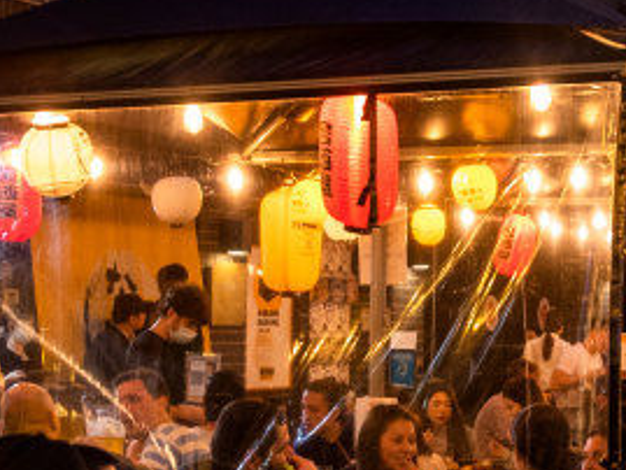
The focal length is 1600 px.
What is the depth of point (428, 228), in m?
11.96
